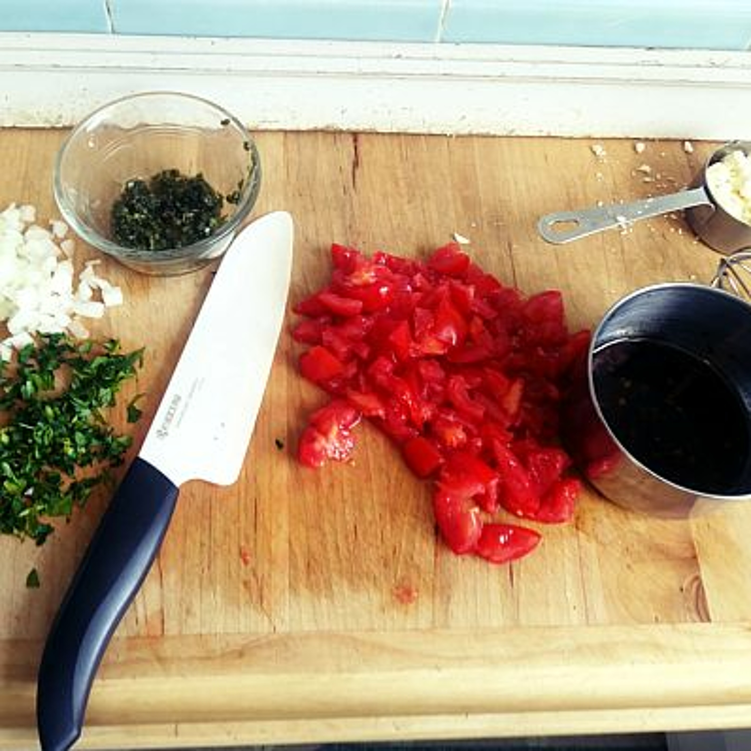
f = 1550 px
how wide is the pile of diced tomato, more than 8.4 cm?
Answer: Yep.
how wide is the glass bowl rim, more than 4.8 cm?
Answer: Yep.
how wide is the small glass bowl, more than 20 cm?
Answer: Nope.
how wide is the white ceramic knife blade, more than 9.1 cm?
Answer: Nope.
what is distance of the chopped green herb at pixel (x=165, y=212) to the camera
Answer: 76.1 cm.
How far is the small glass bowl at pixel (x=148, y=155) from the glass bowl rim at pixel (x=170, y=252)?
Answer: 7.8 cm.
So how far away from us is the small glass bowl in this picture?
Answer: 79.3 cm.
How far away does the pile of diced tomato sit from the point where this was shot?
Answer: 73.4 cm.
